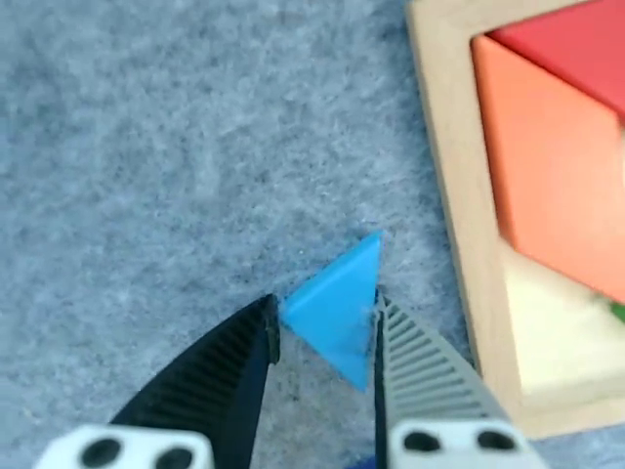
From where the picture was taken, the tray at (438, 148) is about 9.4cm away.
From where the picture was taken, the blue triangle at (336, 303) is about 11.0cm away.
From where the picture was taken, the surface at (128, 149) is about 10.2cm away.
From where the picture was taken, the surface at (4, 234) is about 11.0cm away.
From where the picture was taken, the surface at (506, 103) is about 8.9cm away.
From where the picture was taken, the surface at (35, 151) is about 10.3cm away.
